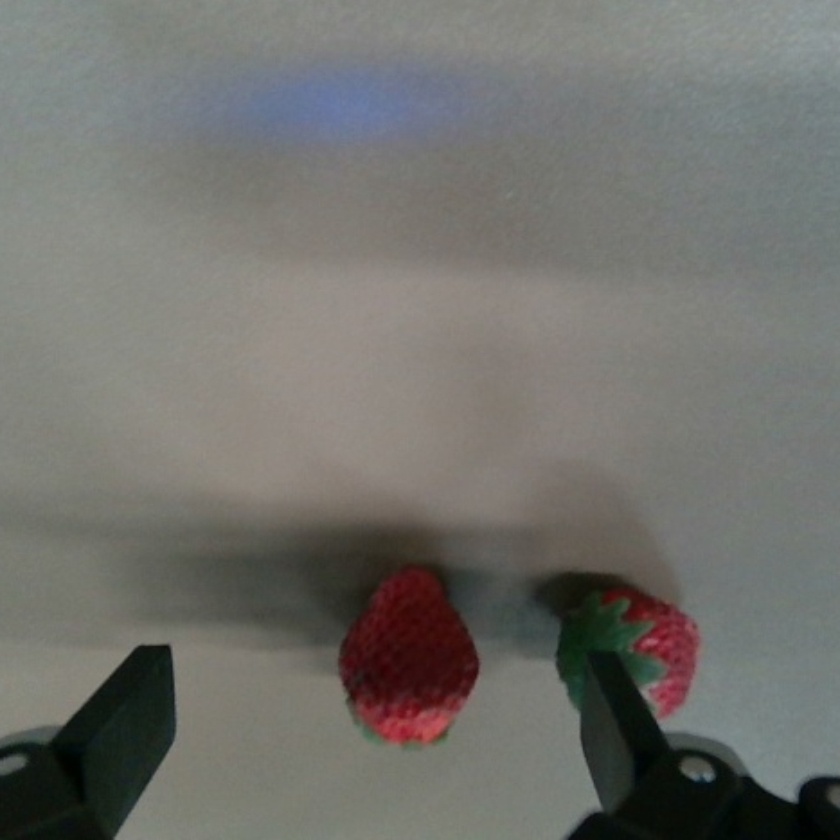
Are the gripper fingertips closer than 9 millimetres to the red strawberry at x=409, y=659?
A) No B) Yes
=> A
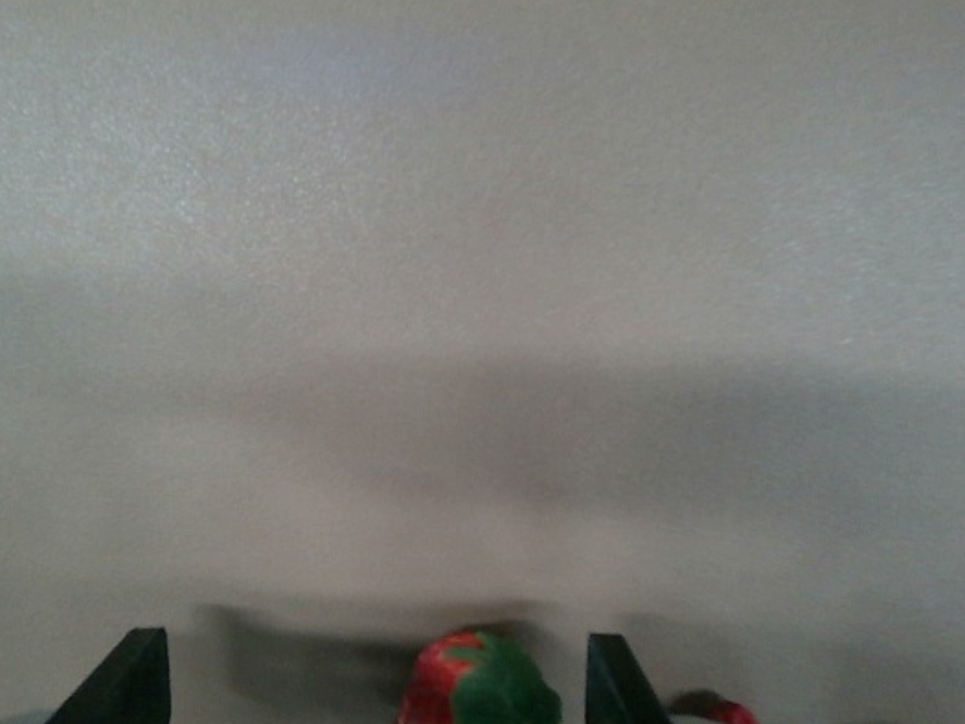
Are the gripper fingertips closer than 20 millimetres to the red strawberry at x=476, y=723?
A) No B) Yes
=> A
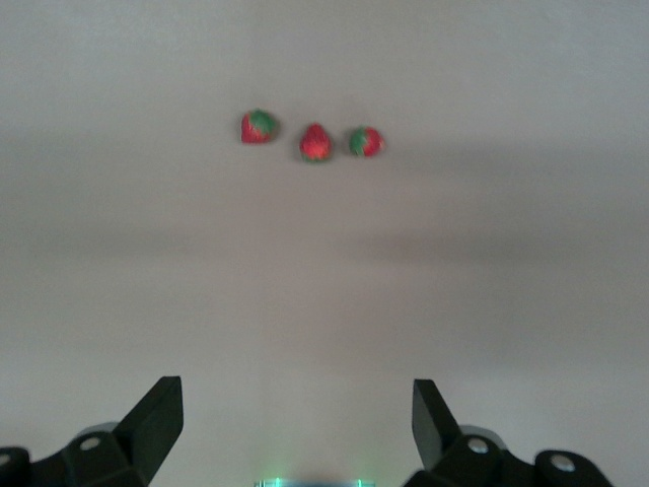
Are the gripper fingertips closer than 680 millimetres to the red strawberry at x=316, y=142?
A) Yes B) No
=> A
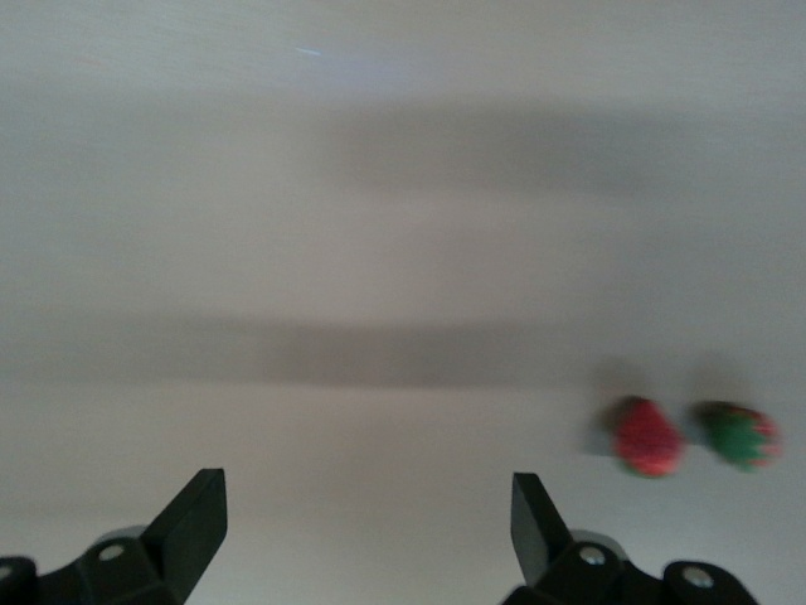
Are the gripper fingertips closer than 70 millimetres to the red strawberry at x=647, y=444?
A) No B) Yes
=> A
